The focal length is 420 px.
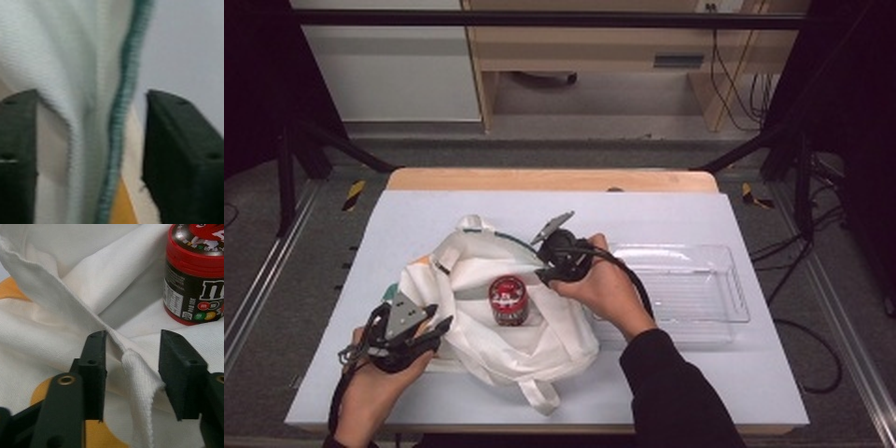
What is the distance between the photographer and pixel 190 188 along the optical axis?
0.08 meters

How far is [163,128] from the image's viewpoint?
9.0 centimetres

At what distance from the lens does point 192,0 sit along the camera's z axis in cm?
21.4

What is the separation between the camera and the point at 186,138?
8.4 cm

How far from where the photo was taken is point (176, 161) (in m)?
0.08

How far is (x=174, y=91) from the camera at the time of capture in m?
0.20

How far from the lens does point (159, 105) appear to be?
97 millimetres

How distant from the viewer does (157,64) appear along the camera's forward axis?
0.654 feet

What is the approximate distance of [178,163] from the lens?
0.08m
